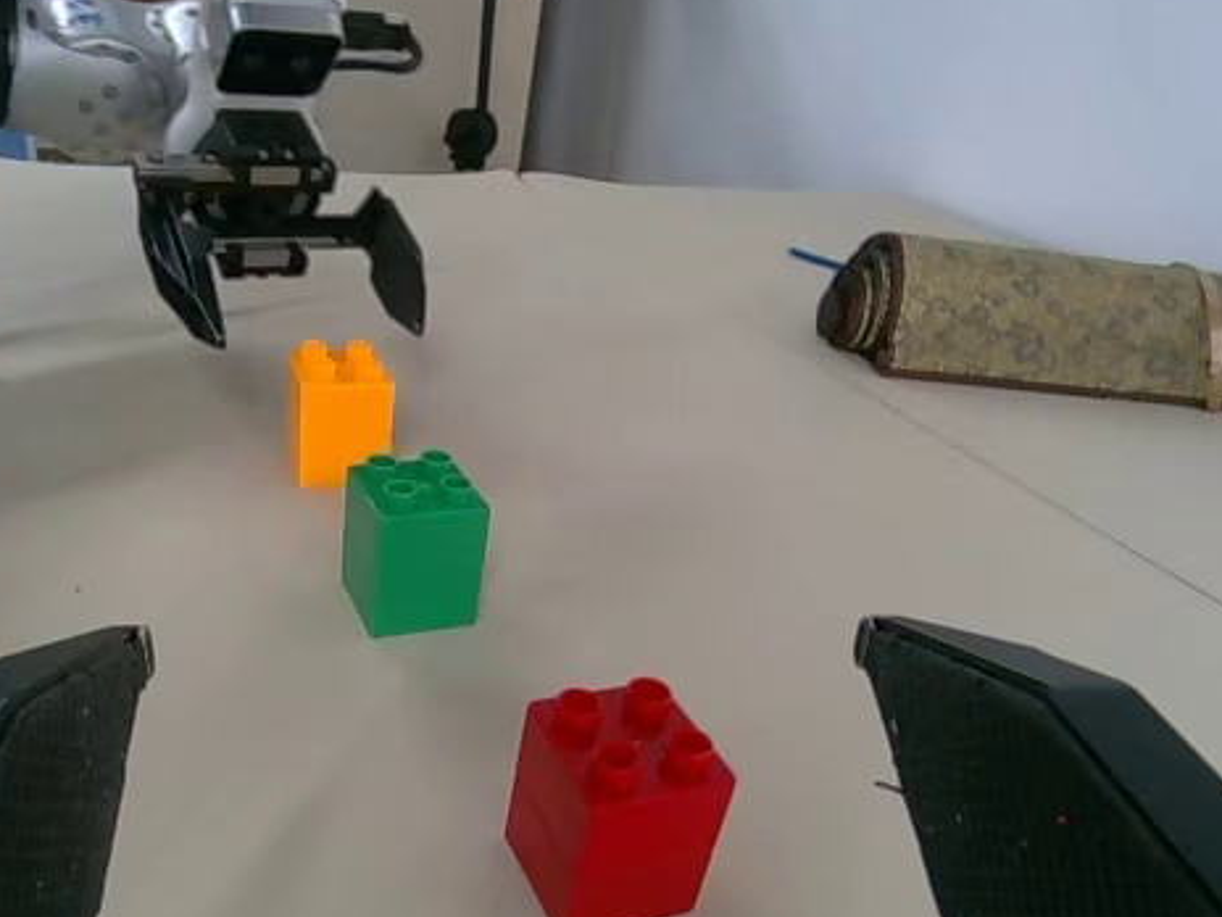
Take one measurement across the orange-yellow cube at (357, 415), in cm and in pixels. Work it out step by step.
True span ~ 3.4 cm
Opposite edges: (291, 415), (393, 415)
Span in pixels = 393 - 291 = 102 px
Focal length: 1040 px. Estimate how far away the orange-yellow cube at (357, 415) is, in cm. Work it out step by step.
Depth = focal length * true span / span in pixels = 1040 * 3.4 / 102 = 34.7 cm
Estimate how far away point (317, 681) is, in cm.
26.9
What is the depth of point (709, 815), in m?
0.199
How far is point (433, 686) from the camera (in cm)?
27.3
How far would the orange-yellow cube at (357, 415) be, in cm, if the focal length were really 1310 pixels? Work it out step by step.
Depth = focal length * true span / span in pixels = 1310 * 3.4 / 102 = 43.7 cm
